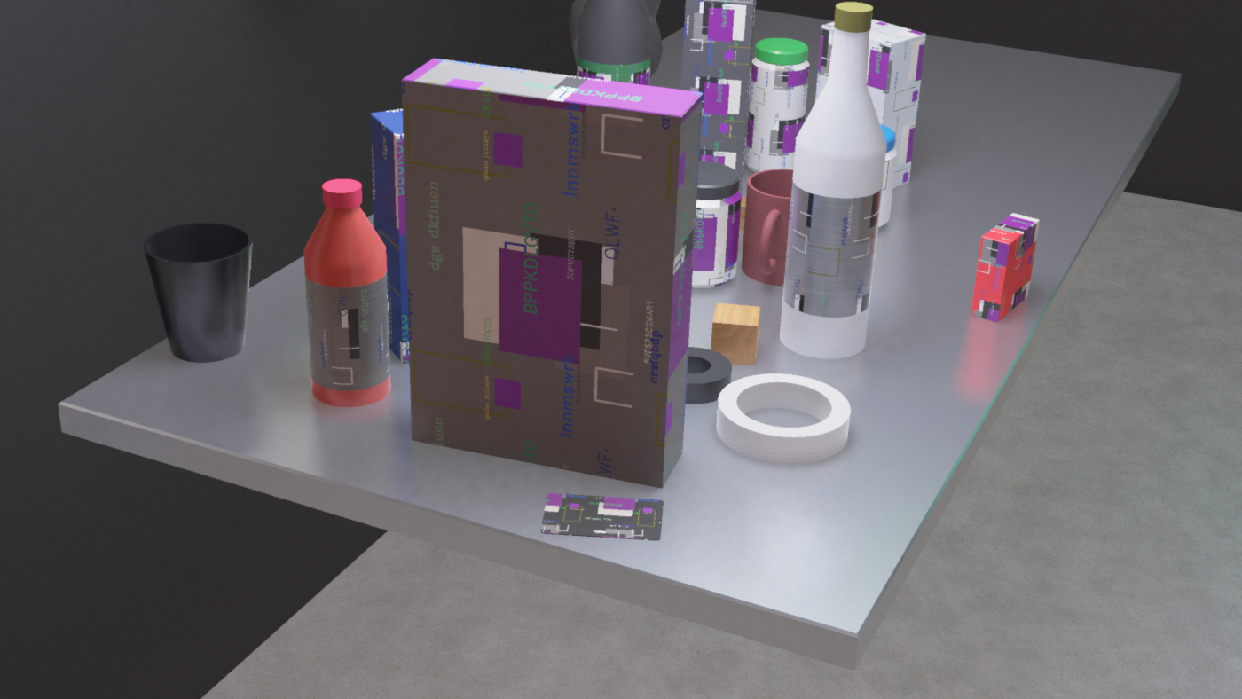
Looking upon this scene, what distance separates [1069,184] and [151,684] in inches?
49.13

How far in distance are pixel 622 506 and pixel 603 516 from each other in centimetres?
2.0

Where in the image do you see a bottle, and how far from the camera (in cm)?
(347,302), 130.1 cm

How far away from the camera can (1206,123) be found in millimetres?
3775

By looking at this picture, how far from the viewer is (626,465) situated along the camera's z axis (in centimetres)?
124.6

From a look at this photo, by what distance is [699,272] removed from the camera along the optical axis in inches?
61.35

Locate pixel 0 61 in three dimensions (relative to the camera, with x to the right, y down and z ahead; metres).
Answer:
(-0.596, -0.276, 1.595)

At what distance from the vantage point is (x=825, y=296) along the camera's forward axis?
1.42m

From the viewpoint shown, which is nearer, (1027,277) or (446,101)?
(446,101)

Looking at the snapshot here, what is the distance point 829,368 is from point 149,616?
39.25 inches

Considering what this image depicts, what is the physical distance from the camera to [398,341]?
4.627ft

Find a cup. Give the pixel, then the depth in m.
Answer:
(201, 288), 1.363 m

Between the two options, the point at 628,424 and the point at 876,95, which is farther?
the point at 876,95

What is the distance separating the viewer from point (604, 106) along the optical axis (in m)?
1.13

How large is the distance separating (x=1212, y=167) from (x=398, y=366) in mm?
2887

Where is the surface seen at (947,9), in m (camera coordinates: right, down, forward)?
(0.770, -0.801, 3.913)

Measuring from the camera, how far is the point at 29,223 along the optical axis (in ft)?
5.51

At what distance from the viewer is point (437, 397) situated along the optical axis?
1.27m
